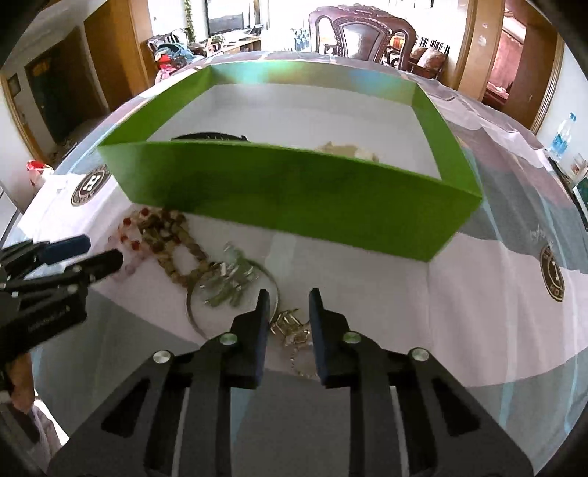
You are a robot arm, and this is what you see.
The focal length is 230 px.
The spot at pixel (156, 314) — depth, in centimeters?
Roughly 12.9 cm.
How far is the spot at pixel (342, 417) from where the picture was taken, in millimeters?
Roughly 96 mm.
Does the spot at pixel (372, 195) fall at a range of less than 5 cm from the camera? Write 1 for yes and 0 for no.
0
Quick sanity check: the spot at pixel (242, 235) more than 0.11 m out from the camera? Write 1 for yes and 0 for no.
1
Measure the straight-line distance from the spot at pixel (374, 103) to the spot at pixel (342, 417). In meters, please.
Roughly 0.314 m.
